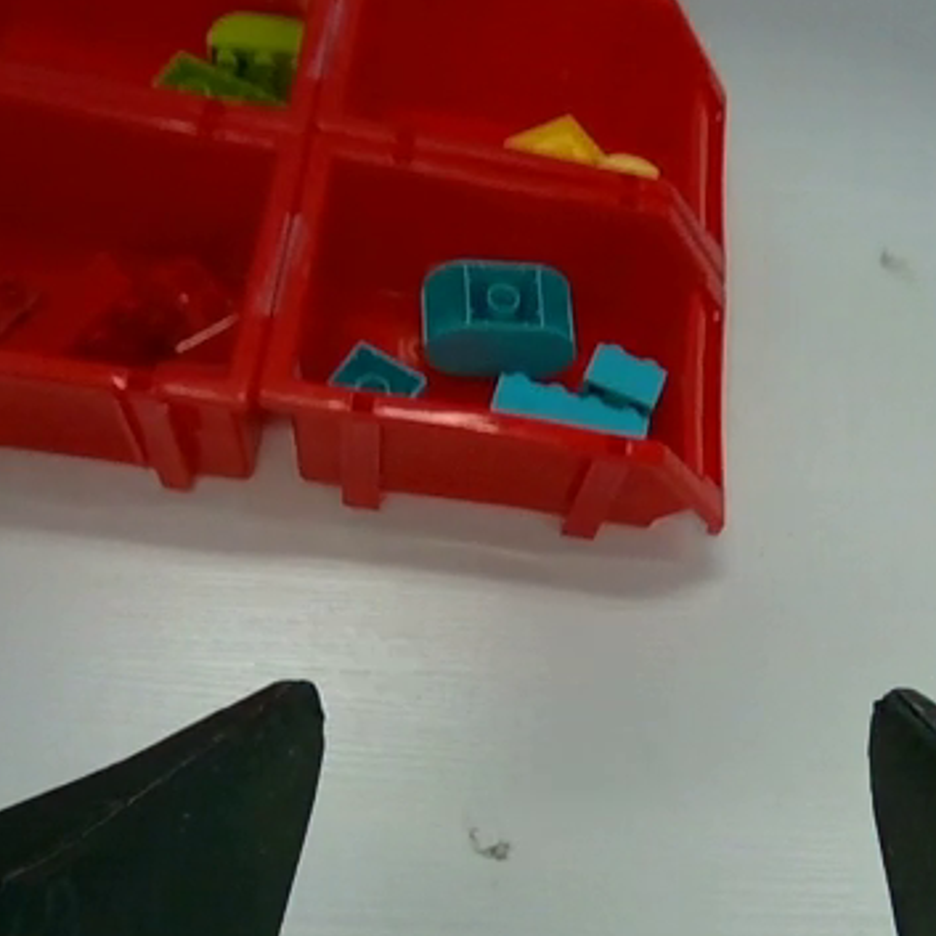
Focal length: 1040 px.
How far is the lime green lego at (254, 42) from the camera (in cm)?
45.7
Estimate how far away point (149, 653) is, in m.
0.38
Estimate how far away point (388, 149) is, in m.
0.39
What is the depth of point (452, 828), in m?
0.38
